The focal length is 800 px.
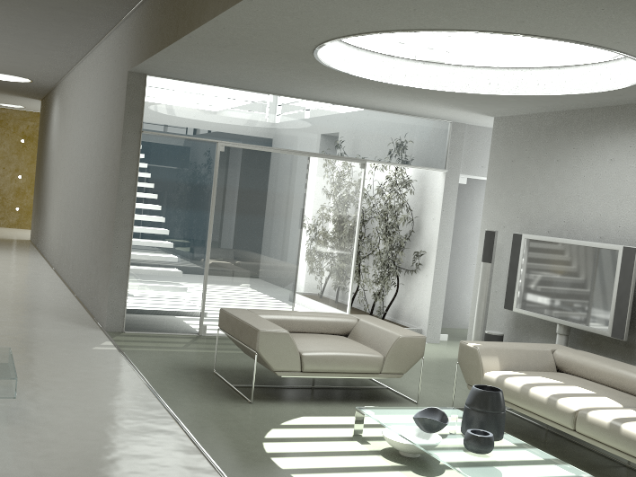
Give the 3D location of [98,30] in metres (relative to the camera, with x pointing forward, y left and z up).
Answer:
(9.22, 2.56, 2.43)

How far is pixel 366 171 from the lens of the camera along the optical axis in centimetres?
1160

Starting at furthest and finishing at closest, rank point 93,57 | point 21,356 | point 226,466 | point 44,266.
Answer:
point 44,266 > point 93,57 > point 21,356 > point 226,466

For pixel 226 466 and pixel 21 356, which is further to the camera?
pixel 21 356

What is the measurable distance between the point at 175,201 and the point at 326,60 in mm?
2654

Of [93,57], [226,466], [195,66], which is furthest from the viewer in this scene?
[93,57]

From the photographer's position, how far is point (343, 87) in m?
7.81

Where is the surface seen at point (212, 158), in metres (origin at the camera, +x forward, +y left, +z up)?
(8.54, 1.14, 0.86)

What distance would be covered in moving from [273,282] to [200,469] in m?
4.54

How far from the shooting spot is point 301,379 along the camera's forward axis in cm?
701

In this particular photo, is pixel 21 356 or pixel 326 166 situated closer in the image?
pixel 21 356

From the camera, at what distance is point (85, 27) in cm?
913

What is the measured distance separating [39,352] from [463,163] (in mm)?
5500

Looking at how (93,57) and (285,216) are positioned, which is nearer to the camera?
(285,216)

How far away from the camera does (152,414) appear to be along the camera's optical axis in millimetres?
5395

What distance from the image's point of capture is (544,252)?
766cm

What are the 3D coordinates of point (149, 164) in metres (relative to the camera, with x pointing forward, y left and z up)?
(8.26, 1.76, 0.77)

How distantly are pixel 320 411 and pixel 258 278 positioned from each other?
3.04m

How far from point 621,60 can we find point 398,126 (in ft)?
10.9

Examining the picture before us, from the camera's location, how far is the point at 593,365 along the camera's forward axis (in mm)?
6184

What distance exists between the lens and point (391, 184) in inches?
404

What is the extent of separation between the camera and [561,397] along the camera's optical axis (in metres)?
5.48

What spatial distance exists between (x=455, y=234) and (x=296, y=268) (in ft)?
7.46
